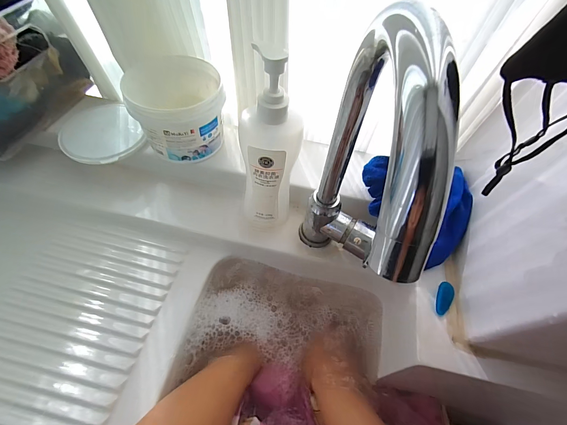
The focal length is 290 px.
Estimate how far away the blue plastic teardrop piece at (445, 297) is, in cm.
32.5
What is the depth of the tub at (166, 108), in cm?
39.4
